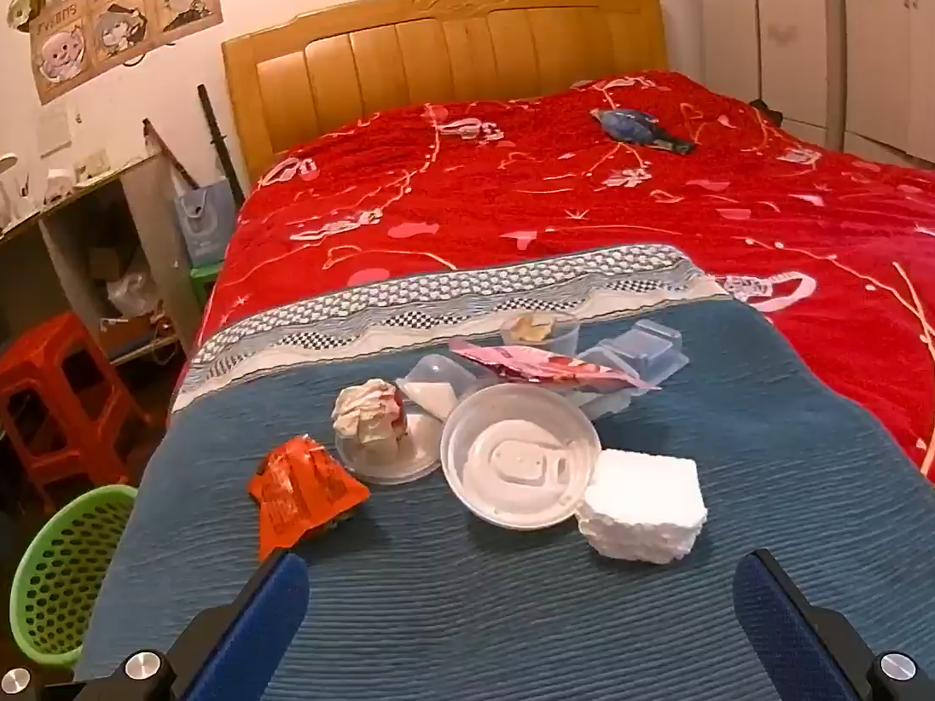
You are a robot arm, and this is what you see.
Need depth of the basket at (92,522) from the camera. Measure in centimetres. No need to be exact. ~54 centimetres.
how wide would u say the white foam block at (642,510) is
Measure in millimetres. ~64 millimetres.
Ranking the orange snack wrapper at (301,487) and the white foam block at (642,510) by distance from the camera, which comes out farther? The orange snack wrapper.
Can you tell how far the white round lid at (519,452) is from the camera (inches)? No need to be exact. ~13 inches.
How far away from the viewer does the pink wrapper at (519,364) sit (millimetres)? ~345 millimetres.
